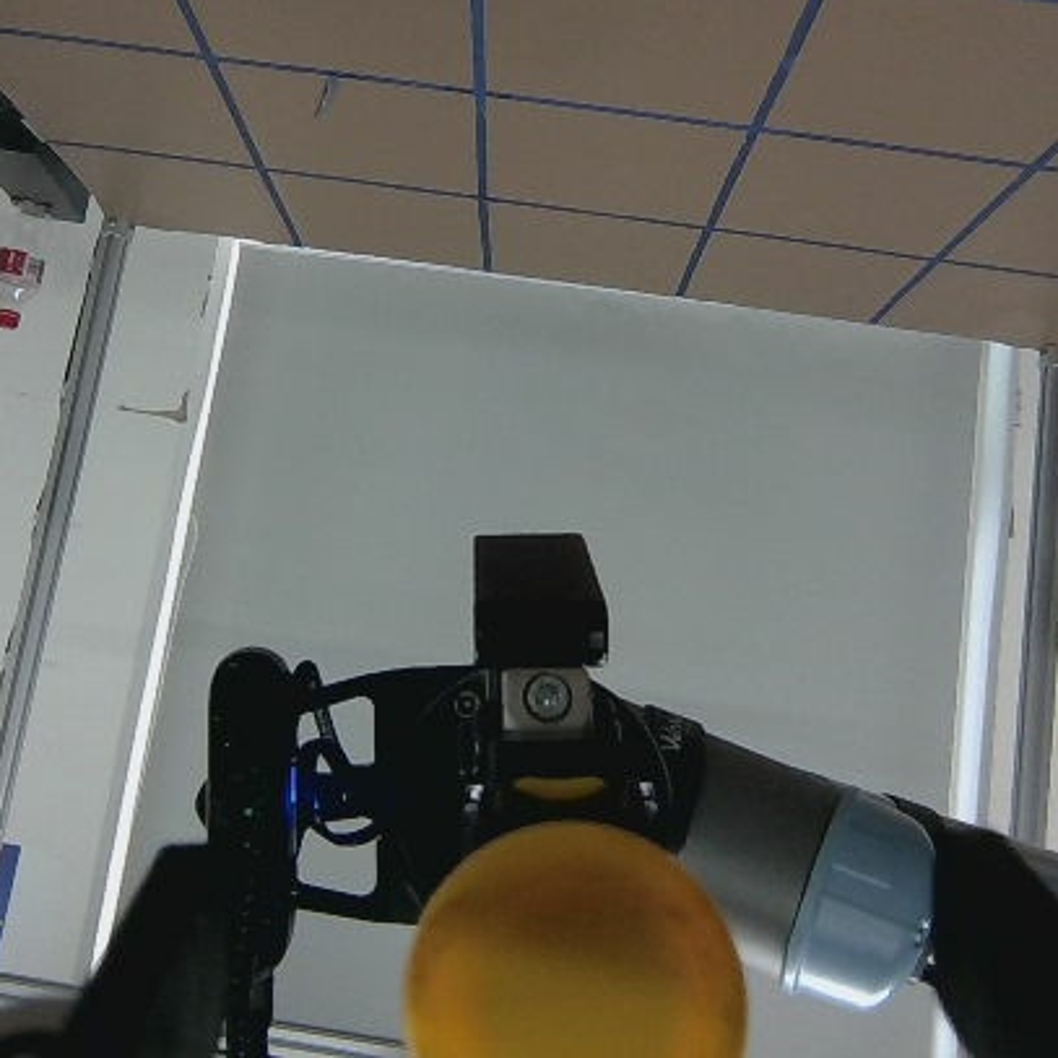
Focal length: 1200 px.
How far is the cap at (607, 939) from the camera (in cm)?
24.6
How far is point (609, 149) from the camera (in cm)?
111.7
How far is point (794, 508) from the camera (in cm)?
218.1
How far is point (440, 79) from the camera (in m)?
1.020
